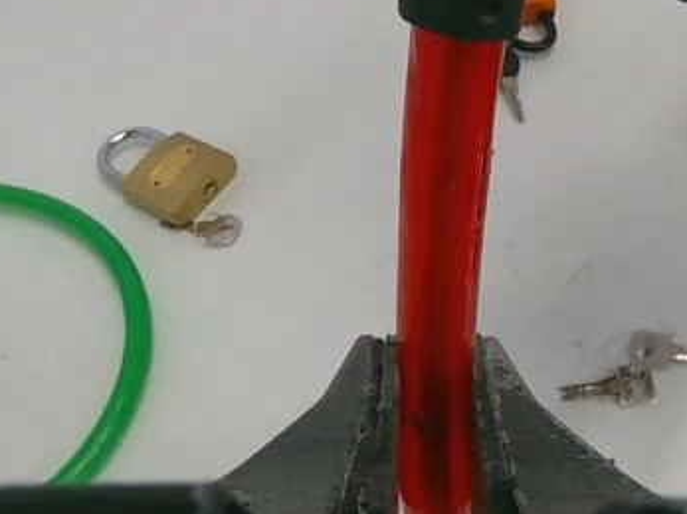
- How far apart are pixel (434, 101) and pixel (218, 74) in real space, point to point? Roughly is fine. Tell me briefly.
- It's about 0.40 m.
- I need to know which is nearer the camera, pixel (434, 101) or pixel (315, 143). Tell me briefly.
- Should be pixel (434, 101).
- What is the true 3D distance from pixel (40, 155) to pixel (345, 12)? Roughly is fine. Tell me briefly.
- It comes to 0.20 m.
